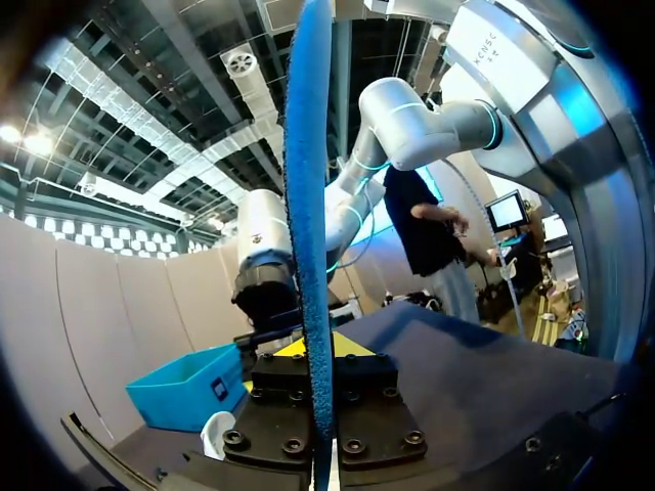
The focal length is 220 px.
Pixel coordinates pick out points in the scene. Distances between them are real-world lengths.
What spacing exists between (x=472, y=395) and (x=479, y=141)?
0.482 m

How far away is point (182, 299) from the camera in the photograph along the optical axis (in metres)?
2.107

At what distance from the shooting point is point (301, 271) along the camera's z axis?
53 mm

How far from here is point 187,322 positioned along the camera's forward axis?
6.779ft

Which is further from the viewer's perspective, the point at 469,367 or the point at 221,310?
the point at 221,310

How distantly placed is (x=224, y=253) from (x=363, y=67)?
5.385 meters

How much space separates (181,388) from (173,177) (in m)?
5.843

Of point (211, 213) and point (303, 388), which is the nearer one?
point (303, 388)

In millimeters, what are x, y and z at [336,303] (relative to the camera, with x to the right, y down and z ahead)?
(89, 439, 1771)

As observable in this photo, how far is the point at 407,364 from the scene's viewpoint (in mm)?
401

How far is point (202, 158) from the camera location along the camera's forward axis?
14.395 feet

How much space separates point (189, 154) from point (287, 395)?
5690 mm

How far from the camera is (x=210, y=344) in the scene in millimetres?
2193

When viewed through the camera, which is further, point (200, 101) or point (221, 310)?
point (200, 101)

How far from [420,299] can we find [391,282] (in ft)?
1.657

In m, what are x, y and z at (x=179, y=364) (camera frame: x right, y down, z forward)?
(-0.556, 0.434, 0.600)

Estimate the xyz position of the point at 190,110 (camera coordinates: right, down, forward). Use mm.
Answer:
(-3089, -3207, 3470)

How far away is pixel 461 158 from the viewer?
6.994ft

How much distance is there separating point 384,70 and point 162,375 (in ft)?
22.412

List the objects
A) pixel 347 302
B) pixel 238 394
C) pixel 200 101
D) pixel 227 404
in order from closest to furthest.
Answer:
pixel 227 404 → pixel 238 394 → pixel 347 302 → pixel 200 101

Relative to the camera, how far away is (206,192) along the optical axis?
6212 millimetres

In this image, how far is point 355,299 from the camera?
1.799 metres

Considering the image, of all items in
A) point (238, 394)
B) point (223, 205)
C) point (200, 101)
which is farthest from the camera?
point (223, 205)
